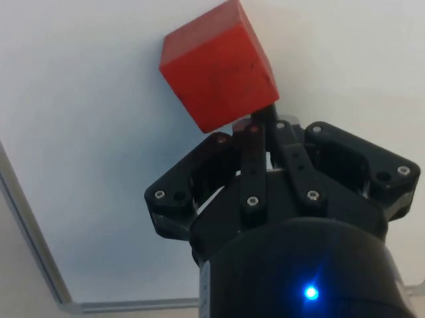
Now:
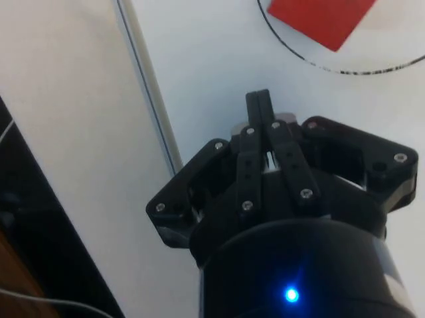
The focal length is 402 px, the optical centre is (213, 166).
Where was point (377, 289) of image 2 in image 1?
on the gripper
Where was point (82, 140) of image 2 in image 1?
out of view
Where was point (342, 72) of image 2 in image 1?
out of view
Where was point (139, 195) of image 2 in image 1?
out of view
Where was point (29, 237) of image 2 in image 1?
out of view
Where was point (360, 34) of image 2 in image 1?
out of view
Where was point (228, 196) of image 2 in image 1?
moved
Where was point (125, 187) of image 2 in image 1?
out of view
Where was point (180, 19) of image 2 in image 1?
out of view
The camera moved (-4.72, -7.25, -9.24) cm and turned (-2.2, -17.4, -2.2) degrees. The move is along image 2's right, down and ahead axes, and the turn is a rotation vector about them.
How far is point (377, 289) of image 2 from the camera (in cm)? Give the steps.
Match in image 1: it moves with the camera, so can't triangulate
Depth by eye ≈ 10.2 cm
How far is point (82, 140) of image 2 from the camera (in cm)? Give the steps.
Match in image 1: out of view, so can't triangulate
Depth by eye ≈ 41.4 cm
